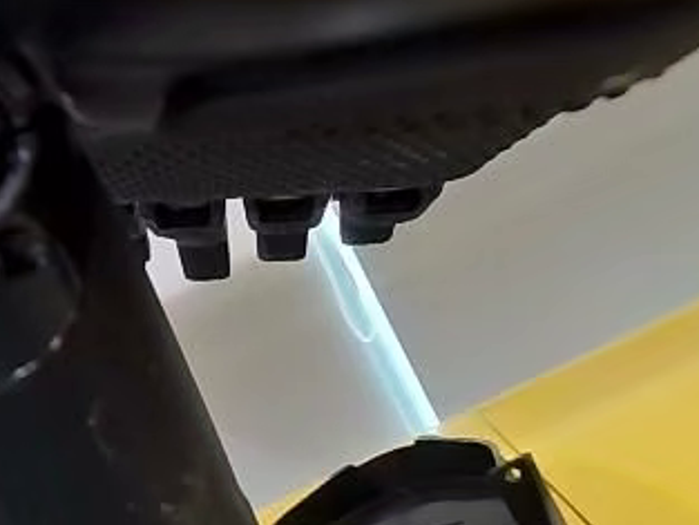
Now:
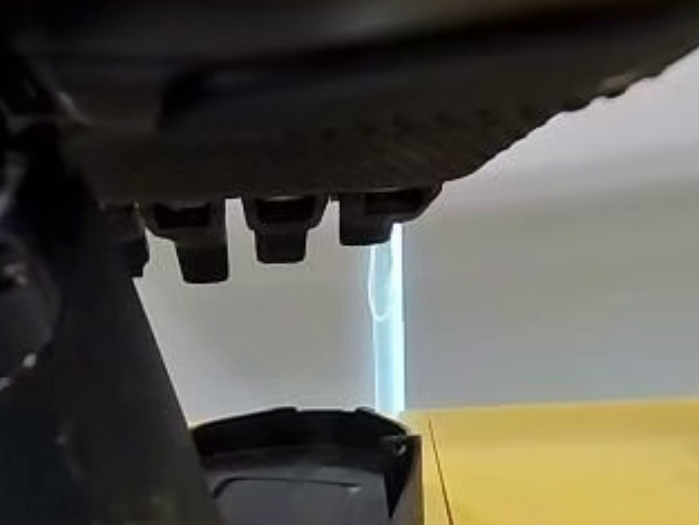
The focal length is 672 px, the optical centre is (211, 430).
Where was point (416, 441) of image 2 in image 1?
[519, 457]
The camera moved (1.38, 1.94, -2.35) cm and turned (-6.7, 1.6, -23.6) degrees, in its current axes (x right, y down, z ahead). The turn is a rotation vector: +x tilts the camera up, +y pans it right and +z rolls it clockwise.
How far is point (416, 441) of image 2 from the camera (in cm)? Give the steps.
Same point in image 1: (519, 457)
Lens distortion: small
With the camera's turn undone = (519, 457) rotated by (6.7, -1.6, 23.6) degrees = (475, 496)
Disparity in x = 475 - 416 = 59 px
Pixels from centre = 475 - 211 = 264 px
Depth = (focal length * move right - pixels from centre * move ahead) / disparity = (672 * 1.38 - 264 * (-2.35)) / 59 = (927.36 - (-620.4)) / 59 = 1547.76 / 59 = 26.2 cm
